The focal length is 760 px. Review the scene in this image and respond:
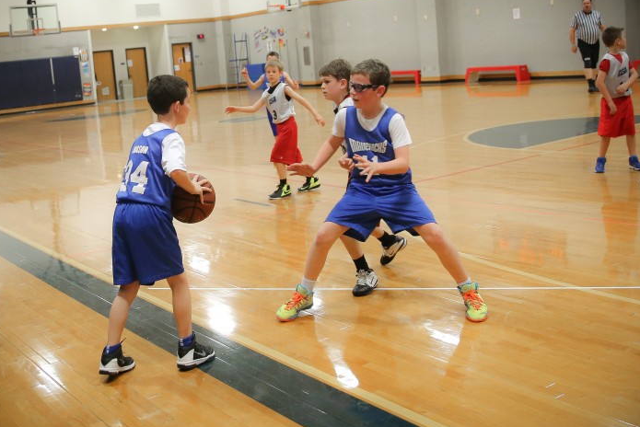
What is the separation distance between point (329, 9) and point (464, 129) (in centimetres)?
1584

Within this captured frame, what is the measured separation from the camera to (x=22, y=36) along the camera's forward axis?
89.2ft

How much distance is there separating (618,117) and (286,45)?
70.9 ft

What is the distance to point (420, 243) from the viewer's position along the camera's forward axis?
6.06 m

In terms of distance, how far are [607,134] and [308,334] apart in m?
4.91

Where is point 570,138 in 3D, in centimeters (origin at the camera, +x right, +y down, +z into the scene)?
(337, -101, 1019)

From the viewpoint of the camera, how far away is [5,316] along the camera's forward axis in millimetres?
5016

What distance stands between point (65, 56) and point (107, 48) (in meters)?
2.65

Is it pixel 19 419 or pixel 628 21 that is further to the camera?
pixel 628 21

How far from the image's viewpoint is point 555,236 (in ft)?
18.9

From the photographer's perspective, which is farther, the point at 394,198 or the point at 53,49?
the point at 53,49

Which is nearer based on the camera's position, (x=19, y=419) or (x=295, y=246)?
(x=19, y=419)

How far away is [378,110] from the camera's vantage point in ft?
14.5

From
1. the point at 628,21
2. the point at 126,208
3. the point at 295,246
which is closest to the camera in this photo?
the point at 126,208

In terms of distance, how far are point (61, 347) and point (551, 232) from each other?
3.70m

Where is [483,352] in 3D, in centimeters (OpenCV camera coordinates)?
(83, 71, 380)

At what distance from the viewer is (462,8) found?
22.1 meters

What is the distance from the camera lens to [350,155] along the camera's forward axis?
4.50 metres

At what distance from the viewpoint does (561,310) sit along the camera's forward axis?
4.29 m

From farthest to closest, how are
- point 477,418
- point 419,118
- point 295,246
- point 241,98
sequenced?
1. point 241,98
2. point 419,118
3. point 295,246
4. point 477,418

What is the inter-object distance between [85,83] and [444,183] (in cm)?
2337

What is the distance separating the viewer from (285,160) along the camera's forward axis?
8.42m

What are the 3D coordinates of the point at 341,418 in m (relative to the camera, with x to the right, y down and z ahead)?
(0.09, 0.88, 3.23)
